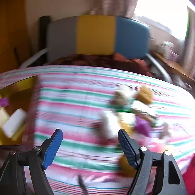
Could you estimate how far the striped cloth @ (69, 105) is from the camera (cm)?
27.9 cm
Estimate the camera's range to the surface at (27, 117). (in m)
0.171 m
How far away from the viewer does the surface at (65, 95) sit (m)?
0.308 m
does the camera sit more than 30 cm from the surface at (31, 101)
no
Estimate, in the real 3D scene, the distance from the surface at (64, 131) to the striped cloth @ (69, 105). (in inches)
3.5 in
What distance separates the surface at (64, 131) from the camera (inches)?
8.5 in
